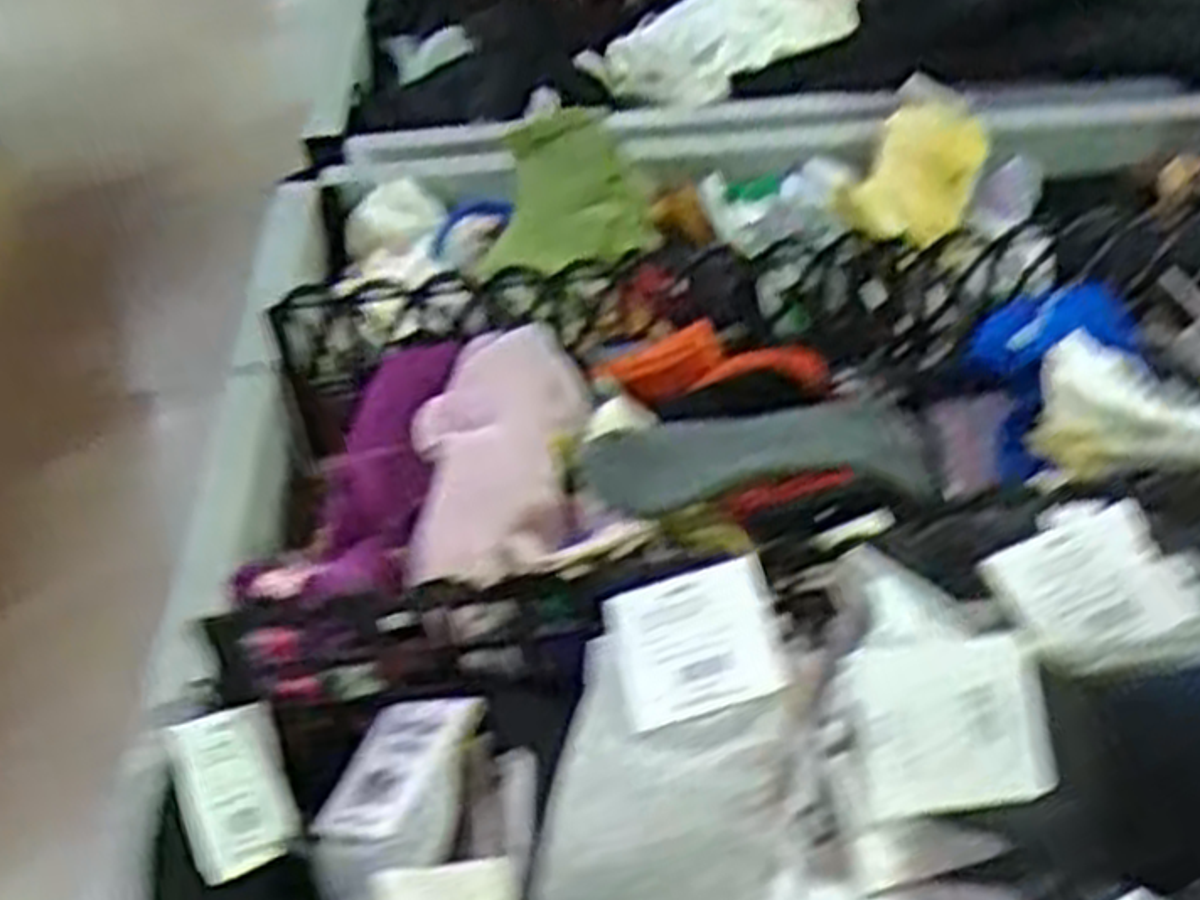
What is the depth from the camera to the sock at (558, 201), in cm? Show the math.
Edges: (500, 233), (655, 233)
True span across the view ~ 10.8 cm
Apparent span = 655 - 500 = 155 px
Focal length ~ 1340 px
Distance from the camera = focal length * true span / apparent span = 1340 * 10.8 / 155 = 93.4 cm
